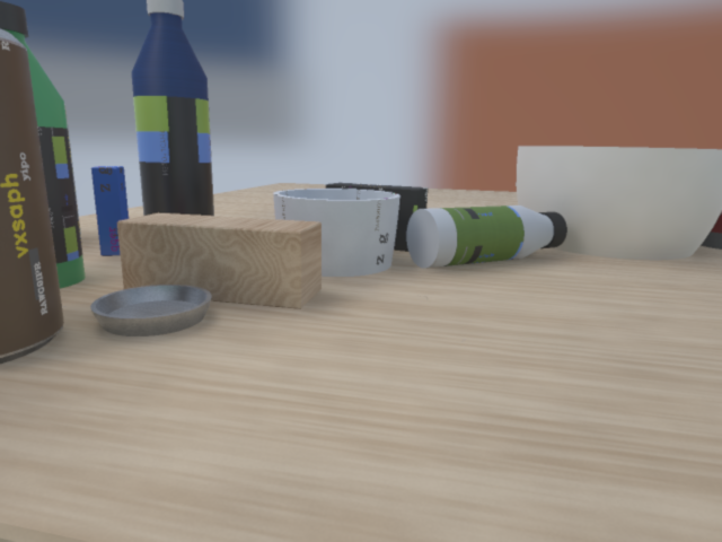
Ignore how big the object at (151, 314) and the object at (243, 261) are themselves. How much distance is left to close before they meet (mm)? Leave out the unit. 6
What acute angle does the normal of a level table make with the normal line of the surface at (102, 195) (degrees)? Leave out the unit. 90
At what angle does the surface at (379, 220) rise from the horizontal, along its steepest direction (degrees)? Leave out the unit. 86
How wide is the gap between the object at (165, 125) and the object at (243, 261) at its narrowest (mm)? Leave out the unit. 146
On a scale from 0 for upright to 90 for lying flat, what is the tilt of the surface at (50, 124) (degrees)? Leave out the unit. 1
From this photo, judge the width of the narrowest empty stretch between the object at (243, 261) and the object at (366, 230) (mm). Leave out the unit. 28
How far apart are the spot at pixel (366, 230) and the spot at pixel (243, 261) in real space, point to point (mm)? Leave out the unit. 92
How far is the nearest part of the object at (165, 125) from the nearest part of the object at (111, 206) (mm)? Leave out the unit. 58
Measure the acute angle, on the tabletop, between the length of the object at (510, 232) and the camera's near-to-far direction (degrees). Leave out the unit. 64
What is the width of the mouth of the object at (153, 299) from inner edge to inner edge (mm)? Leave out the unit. 50
